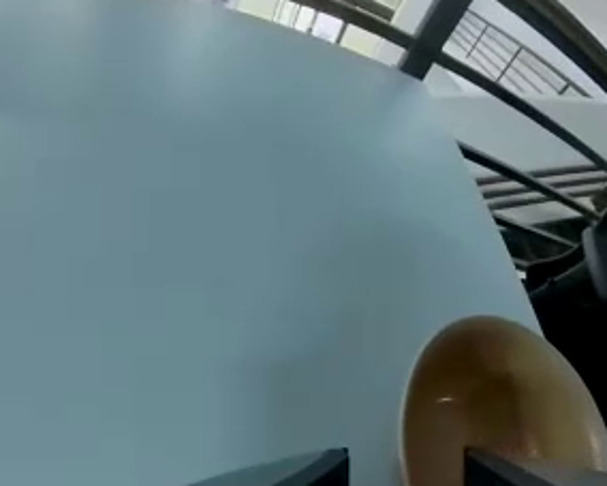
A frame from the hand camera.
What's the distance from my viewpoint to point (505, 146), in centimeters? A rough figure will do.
Depth: 232 centimeters.
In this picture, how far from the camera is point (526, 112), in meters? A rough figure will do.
About 0.68 meters from the camera.
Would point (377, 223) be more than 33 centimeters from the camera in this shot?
No
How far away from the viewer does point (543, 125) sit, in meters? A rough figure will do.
The depth is 0.69 meters.
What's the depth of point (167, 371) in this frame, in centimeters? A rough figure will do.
14 centimeters from the camera.
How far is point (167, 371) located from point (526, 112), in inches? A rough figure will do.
About 36 inches.
